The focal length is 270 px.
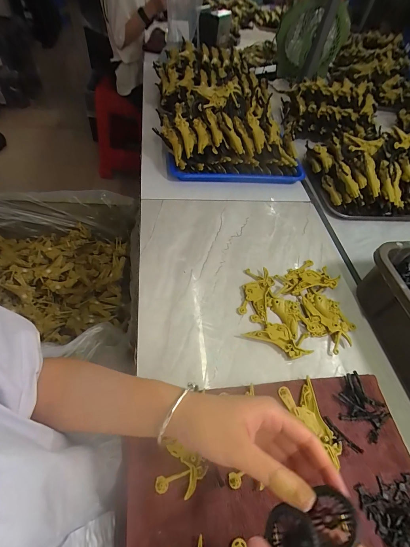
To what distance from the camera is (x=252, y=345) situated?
40.0 centimetres

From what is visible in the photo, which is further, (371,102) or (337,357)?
(371,102)

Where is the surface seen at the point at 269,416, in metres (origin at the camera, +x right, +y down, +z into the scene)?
(0.052, 0.115, 0.216)

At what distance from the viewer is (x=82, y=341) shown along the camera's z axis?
47.3cm

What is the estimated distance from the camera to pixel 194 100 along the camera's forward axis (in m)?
0.598

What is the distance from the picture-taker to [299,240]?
1.813ft

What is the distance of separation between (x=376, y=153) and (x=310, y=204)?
0.180 m

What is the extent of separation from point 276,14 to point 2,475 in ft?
6.612

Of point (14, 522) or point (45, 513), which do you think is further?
point (45, 513)

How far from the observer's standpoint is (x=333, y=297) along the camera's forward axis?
470mm

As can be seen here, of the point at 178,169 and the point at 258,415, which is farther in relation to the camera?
the point at 178,169

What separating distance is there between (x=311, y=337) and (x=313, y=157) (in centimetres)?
47.0

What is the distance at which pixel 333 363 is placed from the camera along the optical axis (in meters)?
0.400

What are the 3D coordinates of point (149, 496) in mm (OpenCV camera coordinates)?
(-59, 237, 285)

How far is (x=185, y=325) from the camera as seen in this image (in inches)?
16.25

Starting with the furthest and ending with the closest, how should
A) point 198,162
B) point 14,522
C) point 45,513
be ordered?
point 198,162
point 45,513
point 14,522

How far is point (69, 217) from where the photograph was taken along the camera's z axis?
0.725m

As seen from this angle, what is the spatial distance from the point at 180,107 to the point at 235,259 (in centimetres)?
39.0

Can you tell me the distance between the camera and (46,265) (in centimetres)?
74.5

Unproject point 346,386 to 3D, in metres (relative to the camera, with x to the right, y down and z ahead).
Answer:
(0.196, 0.157, 0.372)

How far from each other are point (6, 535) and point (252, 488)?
0.231 metres

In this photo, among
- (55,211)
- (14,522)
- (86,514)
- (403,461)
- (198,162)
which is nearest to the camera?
(14,522)

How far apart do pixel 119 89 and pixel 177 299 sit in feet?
4.712
